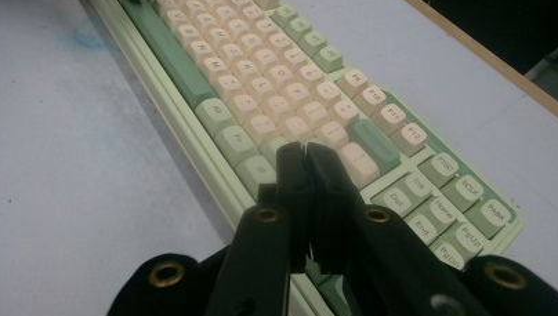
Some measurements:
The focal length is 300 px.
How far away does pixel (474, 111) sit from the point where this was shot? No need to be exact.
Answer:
Maybe 30 cm.
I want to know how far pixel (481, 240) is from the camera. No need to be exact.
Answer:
About 16 cm from the camera.
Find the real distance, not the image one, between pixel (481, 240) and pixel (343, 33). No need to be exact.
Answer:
The distance is about 25 cm.
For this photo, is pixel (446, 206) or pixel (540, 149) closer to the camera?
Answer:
That would be pixel (446, 206).
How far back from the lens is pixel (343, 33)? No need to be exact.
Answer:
Roughly 33 cm.
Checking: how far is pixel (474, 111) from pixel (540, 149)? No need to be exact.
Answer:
I get 7 cm.
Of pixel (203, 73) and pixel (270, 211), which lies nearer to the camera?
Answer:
Pixel (270, 211) is the nearer one.
